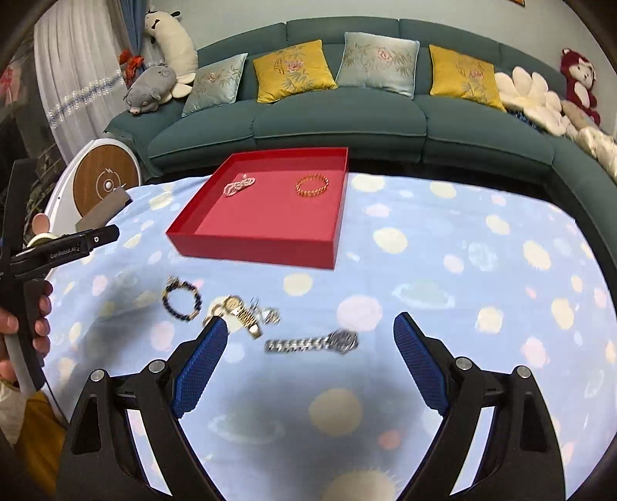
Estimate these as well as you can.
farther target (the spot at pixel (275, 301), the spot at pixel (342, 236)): The spot at pixel (342, 236)
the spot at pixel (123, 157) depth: 93.7 cm
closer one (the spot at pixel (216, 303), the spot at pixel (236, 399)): The spot at pixel (236, 399)
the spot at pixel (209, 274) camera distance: 30.3 cm
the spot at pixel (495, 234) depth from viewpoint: 28.0 cm
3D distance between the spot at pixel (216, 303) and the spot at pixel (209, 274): 5.2 cm
